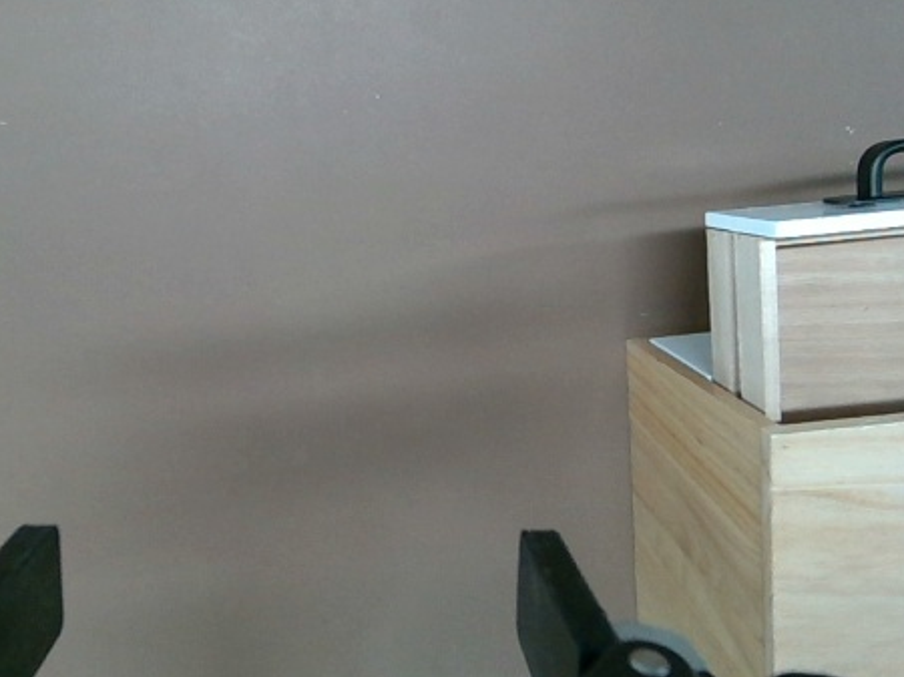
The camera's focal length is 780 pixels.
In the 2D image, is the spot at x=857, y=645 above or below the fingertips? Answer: The spot at x=857, y=645 appears below the fingertips in the 2D image.
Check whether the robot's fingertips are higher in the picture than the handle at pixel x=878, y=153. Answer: No.
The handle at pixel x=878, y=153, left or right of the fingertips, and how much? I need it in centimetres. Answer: Something like 30.9 cm to the right.
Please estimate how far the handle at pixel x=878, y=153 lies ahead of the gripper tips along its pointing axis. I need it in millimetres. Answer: Looks like 276 mm.
